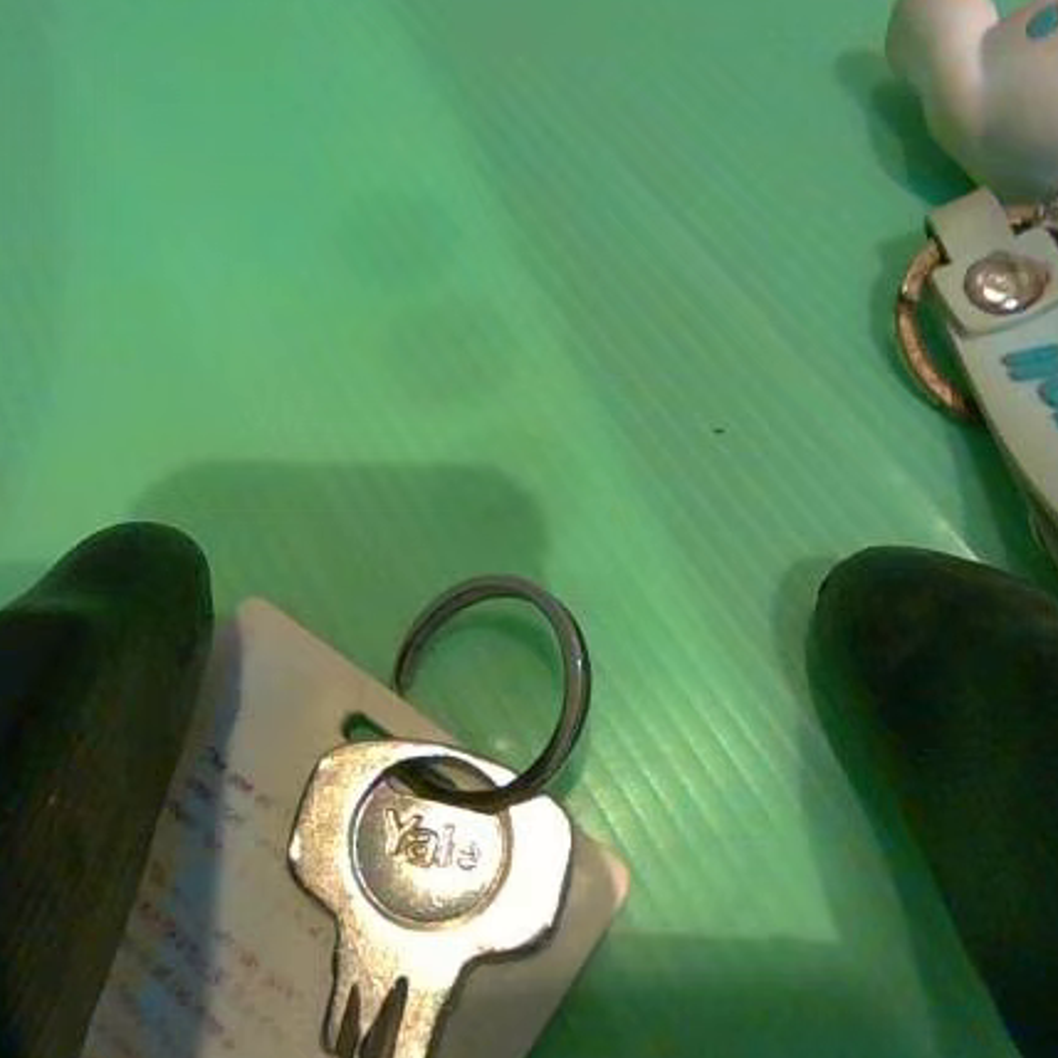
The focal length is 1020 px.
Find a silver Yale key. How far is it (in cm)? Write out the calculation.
Pixel: (433, 888)
Endpoints: (332, 912), (557, 912)
Size in the image = 557 − 332 = 225 px
True size ≈ 2.0 cm
Distance = focal length × true size / size in the image = 1020 × 2.0 / 225 = 9.1 cm
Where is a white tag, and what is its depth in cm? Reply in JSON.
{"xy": [218, 987], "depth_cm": 8.9}
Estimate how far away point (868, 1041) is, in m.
0.087
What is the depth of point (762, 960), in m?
0.091
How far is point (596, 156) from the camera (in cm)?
13.9
